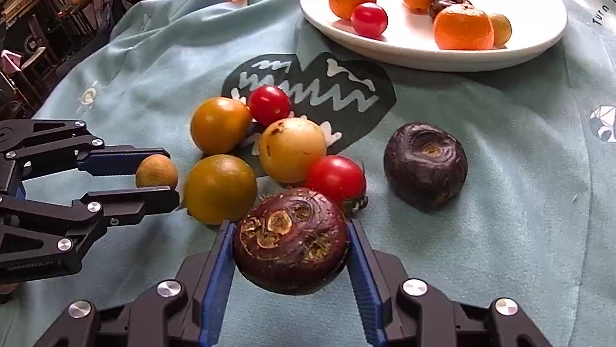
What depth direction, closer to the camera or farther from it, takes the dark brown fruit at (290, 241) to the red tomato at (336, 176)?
farther

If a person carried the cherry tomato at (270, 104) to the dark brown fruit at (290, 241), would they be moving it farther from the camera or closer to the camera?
closer

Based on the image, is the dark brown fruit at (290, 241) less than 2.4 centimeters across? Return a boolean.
False

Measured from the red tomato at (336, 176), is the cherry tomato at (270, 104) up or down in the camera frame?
up

